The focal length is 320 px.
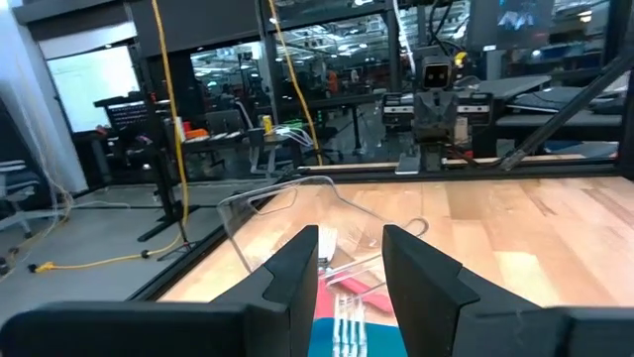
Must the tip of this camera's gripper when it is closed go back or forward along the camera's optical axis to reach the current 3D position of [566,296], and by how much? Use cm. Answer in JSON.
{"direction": "forward", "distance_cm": 22.8}

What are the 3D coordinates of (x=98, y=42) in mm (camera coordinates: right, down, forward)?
(-2652, -1667, 3800)

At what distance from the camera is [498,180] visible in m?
0.677

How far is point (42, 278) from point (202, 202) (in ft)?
4.819

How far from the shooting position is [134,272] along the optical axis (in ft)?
7.381

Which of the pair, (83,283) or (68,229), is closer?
(83,283)

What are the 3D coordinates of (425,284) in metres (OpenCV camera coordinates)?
(0.024, 0.023, 0.072)

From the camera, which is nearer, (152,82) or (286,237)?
(286,237)

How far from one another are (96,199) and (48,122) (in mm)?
1096

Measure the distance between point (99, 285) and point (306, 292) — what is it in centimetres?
264.7

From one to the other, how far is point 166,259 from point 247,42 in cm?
256.7

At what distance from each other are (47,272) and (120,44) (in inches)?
105.50

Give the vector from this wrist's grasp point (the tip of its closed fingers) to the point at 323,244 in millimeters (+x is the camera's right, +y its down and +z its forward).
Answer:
(-5, 77, 380)

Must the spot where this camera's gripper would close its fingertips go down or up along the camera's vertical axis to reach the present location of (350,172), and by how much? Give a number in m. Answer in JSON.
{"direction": "up", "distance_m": 0.043}

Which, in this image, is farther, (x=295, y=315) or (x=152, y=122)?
(x=152, y=122)

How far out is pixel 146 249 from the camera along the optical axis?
8.420 ft

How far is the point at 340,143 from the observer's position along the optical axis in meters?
3.862

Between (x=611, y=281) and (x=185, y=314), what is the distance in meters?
0.470

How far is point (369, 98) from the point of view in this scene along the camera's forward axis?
3568mm

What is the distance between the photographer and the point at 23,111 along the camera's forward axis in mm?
3649

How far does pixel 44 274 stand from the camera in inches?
94.55

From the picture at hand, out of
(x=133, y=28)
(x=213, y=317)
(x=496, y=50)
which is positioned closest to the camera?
(x=213, y=317)

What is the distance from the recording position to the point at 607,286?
1.128ft

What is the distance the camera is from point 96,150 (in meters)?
4.408

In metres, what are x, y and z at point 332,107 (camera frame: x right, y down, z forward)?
(0.144, -0.855, 3.724)

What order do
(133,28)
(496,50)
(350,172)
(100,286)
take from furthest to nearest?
(133,28) → (100,286) → (496,50) → (350,172)

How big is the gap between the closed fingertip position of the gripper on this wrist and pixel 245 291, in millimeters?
54
